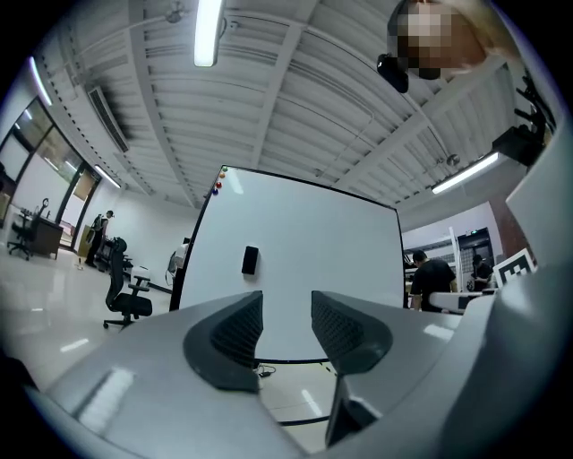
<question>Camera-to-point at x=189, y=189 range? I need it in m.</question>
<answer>3.34 m</answer>
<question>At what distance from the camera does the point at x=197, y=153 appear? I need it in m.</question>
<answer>2.10 m</answer>
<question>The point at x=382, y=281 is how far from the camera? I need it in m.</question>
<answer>0.63 m</answer>
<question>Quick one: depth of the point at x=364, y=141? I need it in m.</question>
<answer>1.54 m</answer>
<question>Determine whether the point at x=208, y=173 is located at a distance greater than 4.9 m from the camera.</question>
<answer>nope</answer>
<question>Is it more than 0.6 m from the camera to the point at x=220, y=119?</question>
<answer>yep</answer>
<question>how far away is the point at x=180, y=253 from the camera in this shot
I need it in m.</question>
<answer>1.81 m</answer>
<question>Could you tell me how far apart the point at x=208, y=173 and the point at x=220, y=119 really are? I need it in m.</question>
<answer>1.46 m</answer>
